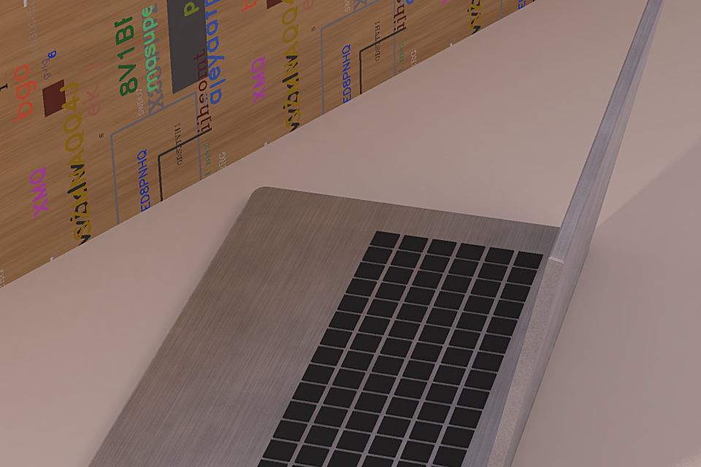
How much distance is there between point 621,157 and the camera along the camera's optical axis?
5.307ft

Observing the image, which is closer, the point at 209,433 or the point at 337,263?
the point at 209,433

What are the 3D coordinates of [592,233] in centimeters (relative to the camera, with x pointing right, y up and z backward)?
(15.5, 0.0, -148.6)

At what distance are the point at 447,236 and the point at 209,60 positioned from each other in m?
0.203

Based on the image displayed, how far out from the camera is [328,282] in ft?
4.827

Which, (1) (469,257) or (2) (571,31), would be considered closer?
(1) (469,257)

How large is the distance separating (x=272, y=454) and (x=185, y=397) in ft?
0.256

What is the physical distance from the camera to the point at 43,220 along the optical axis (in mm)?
1499

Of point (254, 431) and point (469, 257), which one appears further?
point (469, 257)

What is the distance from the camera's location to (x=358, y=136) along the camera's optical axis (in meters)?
1.647

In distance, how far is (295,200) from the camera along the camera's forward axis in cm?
155.4

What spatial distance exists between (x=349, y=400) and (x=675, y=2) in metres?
0.583

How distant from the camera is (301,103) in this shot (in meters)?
1.650

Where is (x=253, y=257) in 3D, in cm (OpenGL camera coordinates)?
(-6.2, -1.6, -149.7)

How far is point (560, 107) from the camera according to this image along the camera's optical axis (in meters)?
1.677

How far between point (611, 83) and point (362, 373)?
41.5 centimetres

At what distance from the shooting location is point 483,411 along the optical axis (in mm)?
1357
